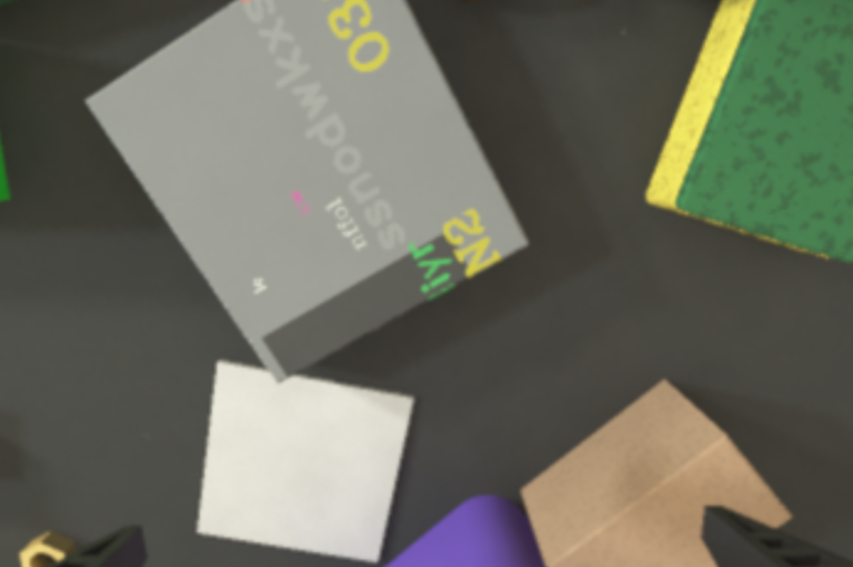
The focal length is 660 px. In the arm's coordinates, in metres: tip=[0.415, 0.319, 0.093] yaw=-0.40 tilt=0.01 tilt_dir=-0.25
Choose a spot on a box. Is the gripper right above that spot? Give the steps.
Box: at (314, 156)
Where the gripper would land: (415, 346)
Gap right in the image ≈ -0.027 m
Gap up in the image ≈ 0.064 m
Image right, in the arm's axes = (cos(yaw), sin(yaw)) = (cos(-0.40), sin(-0.40)) = (0.921, -0.389)
Image up, in the arm's axes = (-sin(yaw), cos(yaw)) = (0.389, 0.921)
Move = gap right × image right + gap up × image up = -0.027 × (0.921, -0.389) + 0.064 × (0.389, 0.921) = (0.000, 0.069) m
Target = tip + move = (0.415, 0.319) + (0.000, 0.069) = (0.415, 0.388) m
Distance to move = √(0.000² + 0.069²) = 0.069 m
Lined up (within 0.02 m)? 0.069 ≥ 0.02, so no
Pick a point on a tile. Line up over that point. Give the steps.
Tile: at (302, 462)
Where the gripper would land: (415, 346)
Gap right in the image ≈ -0.043 m
Gap up in the image ≈ -0.042 m
Image right, in the arm's axes = (cos(yaw), sin(yaw)) = (cos(-0.40), sin(-0.40)) = (0.921, -0.389)
Image up, in the arm's axes = (-sin(yaw), cos(yaw)) = (0.389, 0.921)
Move = gap right × image right + gap up × image up = -0.043 × (0.921, -0.389) + (-0.042) × (0.389, 0.921) = (-0.056, -0.022) m
Target = tip + move = (0.415, 0.319) + (-0.056, -0.022) = (0.359, 0.297) m
Distance to move = √((-0.056)² + (-0.022)²) = 0.060 m
Lined up already (within 0.02 m)? 0.060 ≥ 0.02, so no
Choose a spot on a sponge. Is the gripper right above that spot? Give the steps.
Sponge: at (829, 65)
Where the gripper would land: (415, 346)
Gap right in the image ≈ 0.113 m
Gap up in the image ≈ 0.082 m
Image right, in the arm's axes = (cos(yaw), sin(yaw)) = (cos(-0.40), sin(-0.40)) = (0.921, -0.389)
Image up, in the arm's axes = (-sin(yaw), cos(yaw)) = (0.389, 0.921)
Move = gap right × image right + gap up × image up = 0.113 × (0.921, -0.389) + 0.082 × (0.389, 0.921) = (0.136, 0.032) m
Target = tip + move = (0.415, 0.319) + (0.136, 0.032) = (0.551, 0.351) m
Distance to move = √(0.136² + 0.032²) = 0.140 m
Lined up (within 0.02 m)? 0.140 ≥ 0.02, so no
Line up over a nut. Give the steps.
Nut: at (45, 546)
Where the gripper would land: (415, 346)
Gap right in the image ≈ -0.139 m
Gap up in the image ≈ -0.070 m
Image right, in the arm's axes = (cos(yaw), sin(yaw)) = (cos(-0.40), sin(-0.40)) = (0.921, -0.389)
Image up, in the arm's axes = (-sin(yaw), cos(yaw)) = (0.389, 0.921)
Move = gap right × image right + gap up × image up = -0.139 × (0.921, -0.389) + (-0.070) × (0.389, 0.921) = (-0.155, -0.010) m
Target = tip + move = (0.415, 0.319) + (-0.155, -0.010) = (0.260, 0.309) m
Distance to move = √((-0.155)² + (-0.010)²) = 0.155 m
Lined up already (within 0.02 m)? 0.155 ≥ 0.02, so no
